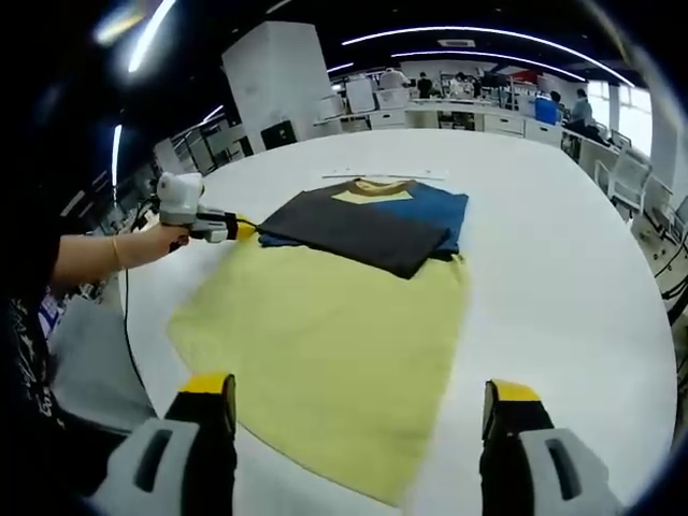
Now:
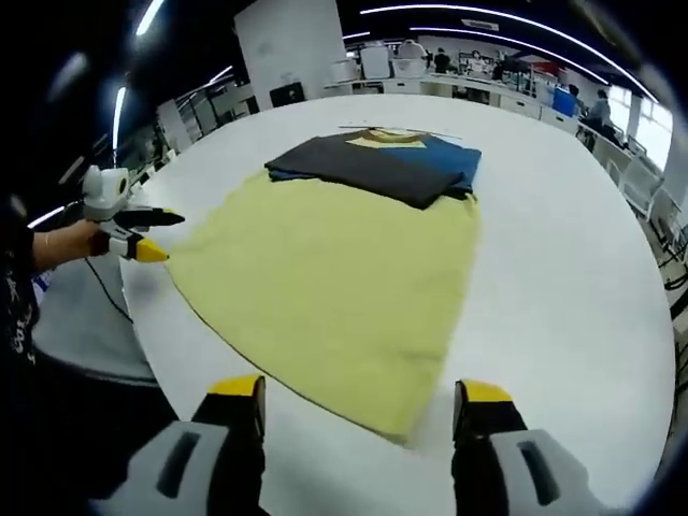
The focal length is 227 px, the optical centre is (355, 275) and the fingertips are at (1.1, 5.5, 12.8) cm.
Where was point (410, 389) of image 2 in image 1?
[400, 464]
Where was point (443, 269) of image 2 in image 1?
[431, 346]
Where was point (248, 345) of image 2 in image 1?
[251, 418]
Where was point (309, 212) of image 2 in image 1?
[297, 286]
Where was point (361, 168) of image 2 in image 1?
[347, 231]
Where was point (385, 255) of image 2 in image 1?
[371, 334]
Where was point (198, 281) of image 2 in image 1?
[198, 354]
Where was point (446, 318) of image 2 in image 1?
[431, 396]
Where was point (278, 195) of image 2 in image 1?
[268, 266]
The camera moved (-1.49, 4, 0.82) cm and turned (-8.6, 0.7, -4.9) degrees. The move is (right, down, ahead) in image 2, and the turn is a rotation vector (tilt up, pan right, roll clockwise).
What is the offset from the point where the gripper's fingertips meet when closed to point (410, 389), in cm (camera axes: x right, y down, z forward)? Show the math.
Match in image 1: (400, 464)
Lens distortion: large, but it mostly cancels out here
With the camera's turn undone = (400, 464) rotated by (8.6, -0.7, 4.9) degrees = (379, 415)
Disparity in x = 379 - 410 = -31 px
Pixels from centre = 379 - 355 = 24 px
Depth = (focal length * move right - pixels from centre * move ahead) / disparity = (227 * (-1.49) - 24 * 0.82) / (-31) = (-338.23 - 19.68) / (-31) = -357.91 / (-31) = 11.5 cm
Right of the camera: about 3.1 cm
Down from the camera: about 6.5 cm
From the fingertips = (right, down, depth) - fingertips = (3.1, 6.5, 11.5) - (1.1, 5.5, 12.8) = (2.0, 1.0, -1.3) cm
Would the fingertips close on that exact spot? yes
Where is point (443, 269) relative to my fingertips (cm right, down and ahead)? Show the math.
Match in image 1: (431, 346)
Lens distortion: too large to triangulate
Estimated depth: about 16.5 cm
Right of the camera: about 6.7 cm
Down from the camera: about -0.5 cm
From the fingertips = (right, down, depth) - fingertips = (6.7, -0.5, 16.5) - (1.1, 5.5, 12.8) = (5.6, -6.0, 3.7) cm
Would the fingertips close on that exact spot? no
